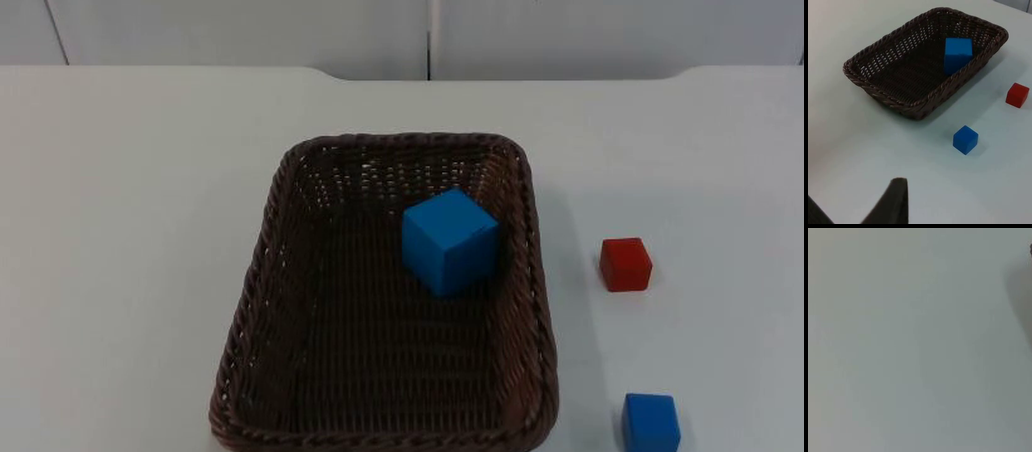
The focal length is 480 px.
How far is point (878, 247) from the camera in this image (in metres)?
0.663

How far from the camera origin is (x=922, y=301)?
1.917ft

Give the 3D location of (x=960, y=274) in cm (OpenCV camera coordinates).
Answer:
(5.2, -8.4, 61.6)

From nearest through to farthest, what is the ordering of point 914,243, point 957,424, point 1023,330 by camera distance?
point 957,424 → point 1023,330 → point 914,243

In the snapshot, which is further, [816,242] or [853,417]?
[816,242]

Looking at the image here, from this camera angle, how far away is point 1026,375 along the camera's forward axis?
1.621 feet

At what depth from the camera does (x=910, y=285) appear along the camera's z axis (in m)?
0.605

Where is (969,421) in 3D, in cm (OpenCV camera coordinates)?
(4.8, 8.0, 45.9)

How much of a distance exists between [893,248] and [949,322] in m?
0.164

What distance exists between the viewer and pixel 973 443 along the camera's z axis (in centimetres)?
44.1

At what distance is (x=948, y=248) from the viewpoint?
655 mm

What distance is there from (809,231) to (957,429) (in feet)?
1.278

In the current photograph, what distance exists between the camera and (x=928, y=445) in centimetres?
44.4

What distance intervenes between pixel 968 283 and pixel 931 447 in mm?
240

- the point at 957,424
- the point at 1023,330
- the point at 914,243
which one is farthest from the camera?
the point at 914,243

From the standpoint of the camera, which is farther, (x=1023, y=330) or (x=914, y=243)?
(x=914, y=243)

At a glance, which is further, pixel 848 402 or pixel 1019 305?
pixel 1019 305

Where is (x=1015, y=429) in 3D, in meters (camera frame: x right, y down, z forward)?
(0.091, 0.086, 0.449)

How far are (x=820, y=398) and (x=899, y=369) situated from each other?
0.086 m

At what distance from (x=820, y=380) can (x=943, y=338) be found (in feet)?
0.465

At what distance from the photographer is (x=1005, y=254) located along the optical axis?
641mm

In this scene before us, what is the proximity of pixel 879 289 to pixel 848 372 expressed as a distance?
0.446 ft

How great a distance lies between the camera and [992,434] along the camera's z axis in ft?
1.468
